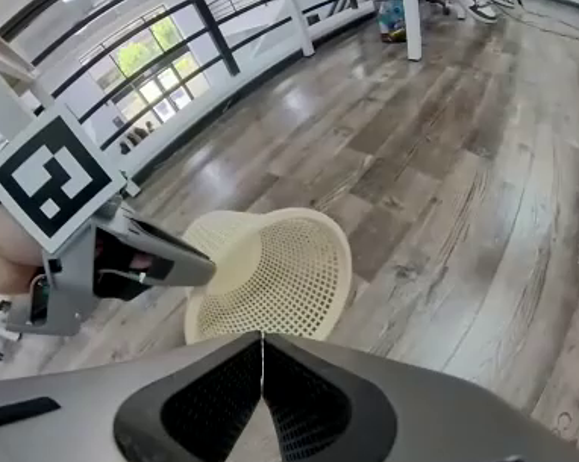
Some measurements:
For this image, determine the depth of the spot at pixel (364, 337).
399 millimetres from the camera.

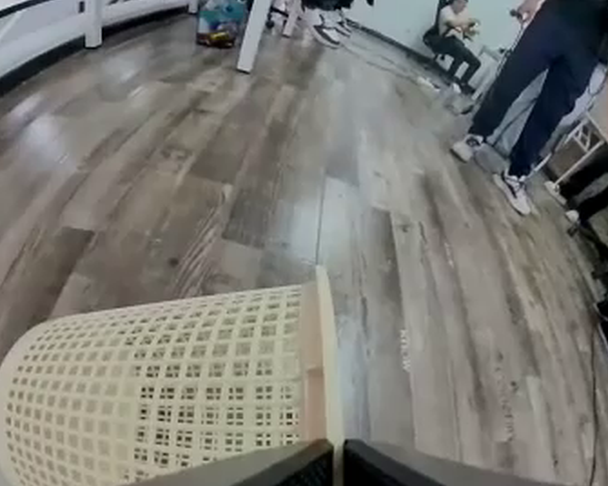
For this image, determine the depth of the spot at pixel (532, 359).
559 millimetres from the camera.

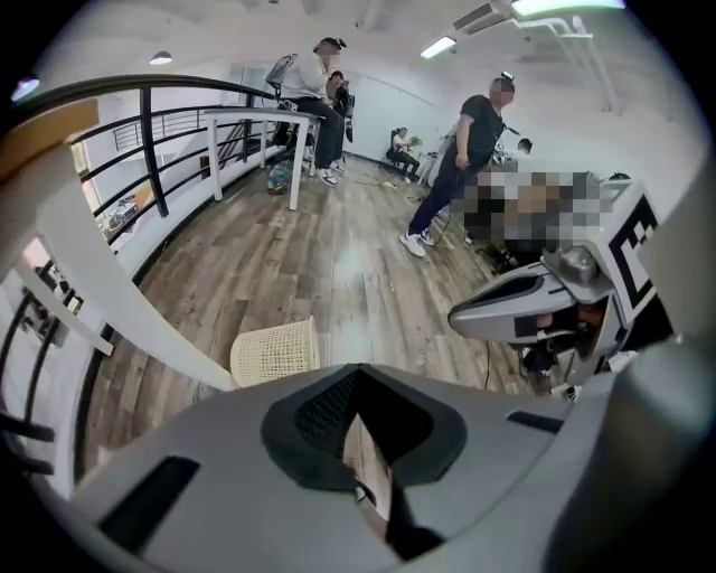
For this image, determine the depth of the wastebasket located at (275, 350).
423 millimetres from the camera.

